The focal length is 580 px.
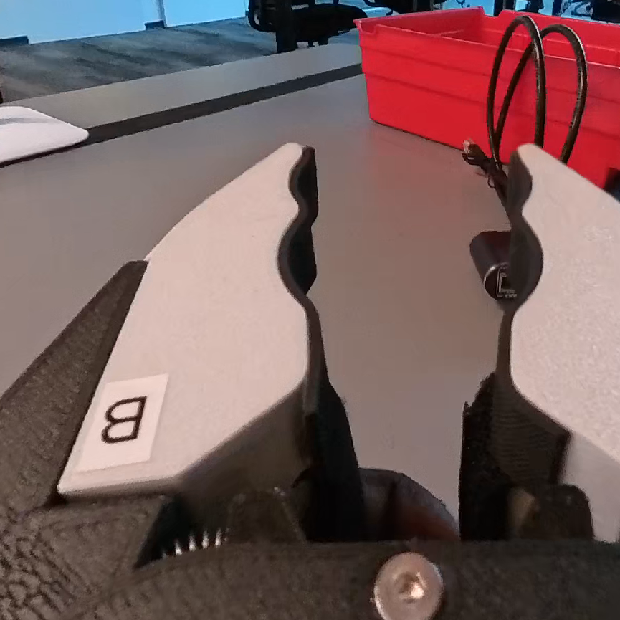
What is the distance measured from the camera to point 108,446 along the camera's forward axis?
0.244 ft

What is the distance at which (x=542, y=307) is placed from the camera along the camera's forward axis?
0.080 m

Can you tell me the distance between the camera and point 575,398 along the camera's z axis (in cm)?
6.9

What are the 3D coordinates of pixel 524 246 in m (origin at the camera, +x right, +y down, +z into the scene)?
(0.037, -0.011, 0.095)

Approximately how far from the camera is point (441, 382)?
26.8 centimetres

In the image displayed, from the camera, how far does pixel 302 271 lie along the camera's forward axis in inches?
4.12

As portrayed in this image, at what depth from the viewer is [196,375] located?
8.0 centimetres

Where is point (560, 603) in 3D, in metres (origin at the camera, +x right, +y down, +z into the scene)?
(0.022, 0.024, 0.051)

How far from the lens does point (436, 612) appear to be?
54 mm

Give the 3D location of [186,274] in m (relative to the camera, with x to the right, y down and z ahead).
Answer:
(-0.018, -0.007, 0.095)

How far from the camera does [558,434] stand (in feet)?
0.219

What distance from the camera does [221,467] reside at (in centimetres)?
7.1
